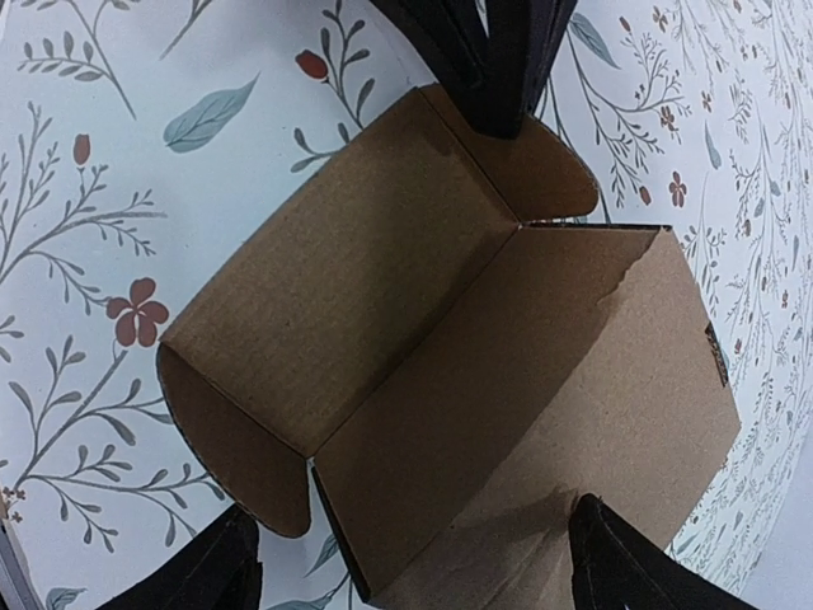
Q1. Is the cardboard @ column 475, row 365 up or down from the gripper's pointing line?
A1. In the gripper frame, pointing straight at the cardboard @ column 475, row 365 requires the gripper to move up.

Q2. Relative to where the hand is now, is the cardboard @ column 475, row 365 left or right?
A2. I'd say right.

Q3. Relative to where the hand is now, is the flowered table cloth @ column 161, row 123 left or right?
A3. I'd say left.

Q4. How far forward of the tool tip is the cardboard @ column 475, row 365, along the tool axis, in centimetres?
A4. Looks like 2.8 centimetres.

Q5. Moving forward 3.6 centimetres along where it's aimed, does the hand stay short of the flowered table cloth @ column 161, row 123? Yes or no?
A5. Yes.

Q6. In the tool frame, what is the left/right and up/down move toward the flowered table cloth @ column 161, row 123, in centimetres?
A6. Go 6.8 centimetres to the left and 9.0 centimetres up.

